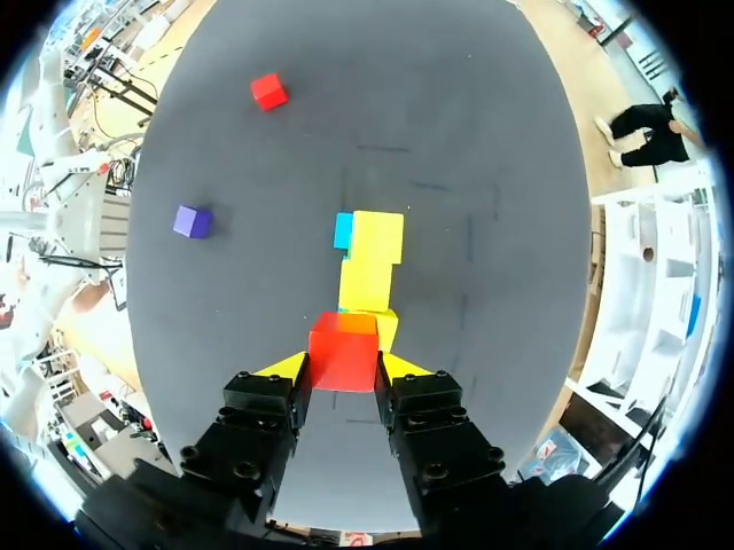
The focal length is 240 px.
> depth of the red cube at (342, 350)
A rough figure will do.
~98 millimetres
> Give me the depth of pixel (287, 160). A rough figure will do.
~230 millimetres
> Tell me the distance from the viewpoint to pixel (205, 97). A rough figure will do.
~230 millimetres
